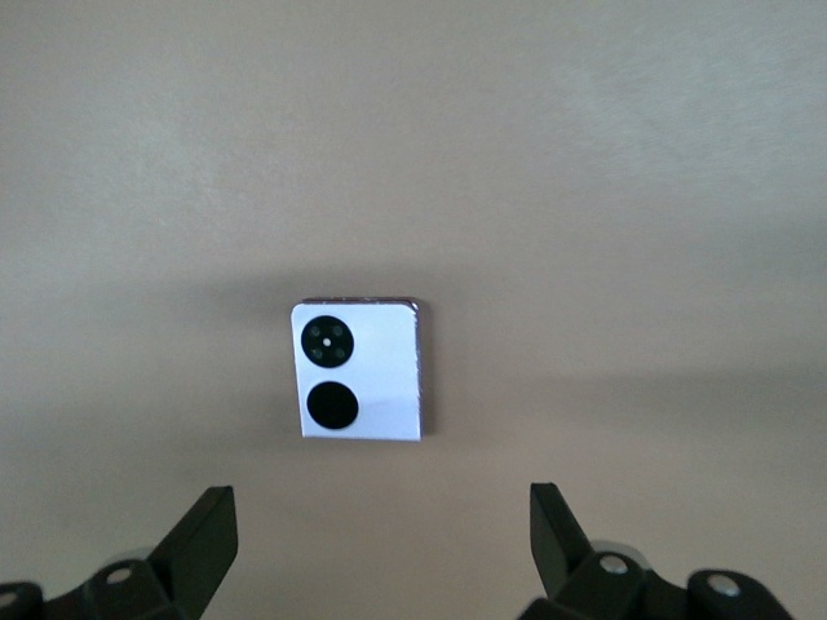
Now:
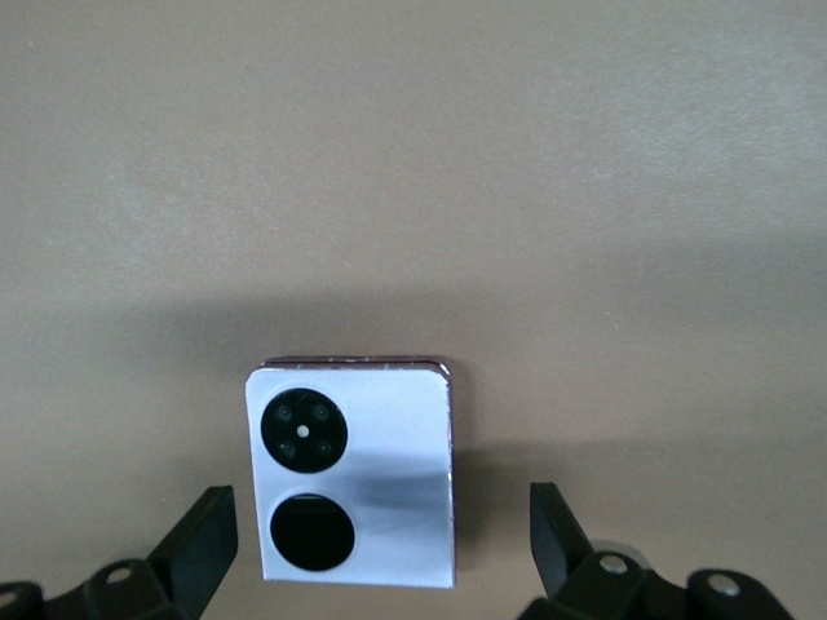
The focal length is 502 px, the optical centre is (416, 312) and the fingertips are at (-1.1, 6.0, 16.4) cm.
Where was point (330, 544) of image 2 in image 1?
[343, 412]
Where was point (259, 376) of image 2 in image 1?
[299, 308]
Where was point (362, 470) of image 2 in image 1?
[362, 367]
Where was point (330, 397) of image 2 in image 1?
[343, 321]
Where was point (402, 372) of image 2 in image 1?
[387, 306]
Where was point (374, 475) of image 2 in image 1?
[370, 370]
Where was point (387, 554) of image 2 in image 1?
[378, 420]
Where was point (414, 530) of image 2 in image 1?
[394, 405]
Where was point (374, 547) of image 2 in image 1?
[370, 415]
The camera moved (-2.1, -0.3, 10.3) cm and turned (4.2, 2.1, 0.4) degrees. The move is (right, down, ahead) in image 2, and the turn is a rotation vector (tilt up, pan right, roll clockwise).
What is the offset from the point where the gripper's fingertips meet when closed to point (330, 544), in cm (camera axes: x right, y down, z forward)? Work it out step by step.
Same point in image 1: (343, 412)
Lens distortion: small
Without the rotation = (343, 412) rotated by (-4.2, -2.1, -0.4) degrees = (323, 452)
Disparity in y = 452 - 544 = -92 px
Pixels from centre = 452 - 312 = 140 px
Depth = (focal length × move down - pixels from centre × move ahead) / disparity = (502 × (-0.3) - 140 × 10.3) / (-92) = (-150.6 - 1442) / (-92) = -1592.6 / (-92) = 17.3 cm
Right of the camera = (x - centre x) × depth / focal length = (330 - 416) × 17.3 / 502 = -3.0 cm
Down from the camera = (y - centre y) × depth / focal length = (544 - 312) × 17.3 / 502 = 8.0 cm
Offset = (right, down, depth) - fingertips = (-3.0, 8.0, 17.3) - (-1.1, 6.0, 16.4) = (-1.9, 2.0, 0.9) cm
Between the fingers? no
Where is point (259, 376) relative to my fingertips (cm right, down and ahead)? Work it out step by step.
Same point in image 1: (299, 308)
Lens distortion: small
Without the rotation = (299, 308) rotated by (-4.2, -2.1, -0.4) degrees = (279, 346)
Disparity in y = 346 - 376 = -30 px
Pixels from centre = 346 - 312 = 34 px
Depth = (focal length × move down - pixels from centre × move ahead) / disparity = (502 × (-0.3) - 34 × 10.3) / (-30) = (-150.6 - 350.2) / (-30) = -500.8 / (-30) = 16.7 cm
Right of the camera = (x - centre x) × depth / focal length = (259 - 416) × 16.7 / 502 = -5.2 cm
Down from the camera = (y - centre y) × depth / focal length = (376 - 312) × 16.7 / 502 = 2.1 cm
Offset = (right, down, depth) - fingertips = (-5.2, 2.1, 16.7) - (-1.1, 6.0, 16.4) = (-4.1, -3.9, 0.3) cm
Between the fingers? no
